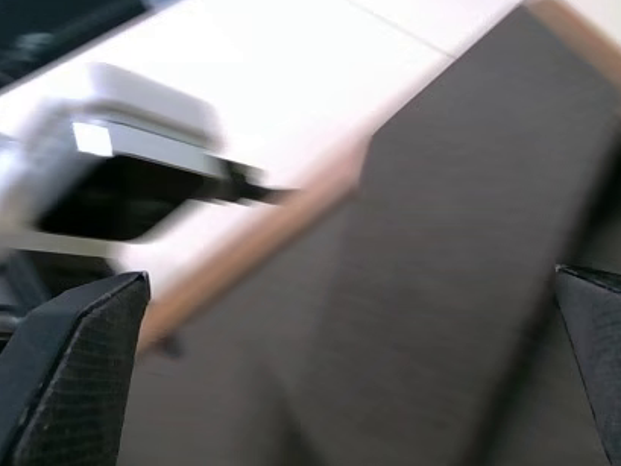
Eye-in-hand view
Query: So how far away from us is point (14,465) in this picture? I need it in centimeters. Leave out the unit.
Result: 5.7
Query: So how far away from us is point (2,421) in this picture? I need it in centimeters. Leave out the unit.
Result: 6.0
Query: So how far away from us is point (615,396) in this picture? I need it in centimeters. Leave out the unit.
Result: 8.5
Query: So how far away from us is point (64,103) in this picture? I need it in centimeters. Leave out the unit.
Result: 15.0
Query: So how far away from us is point (28,366) in this picture? I need it in centimeters. Leave out the unit.
Result: 6.7
Query: So how far away from us is point (152,173) in this picture? I need it in centimeters. Leave out the unit.
Result: 16.3
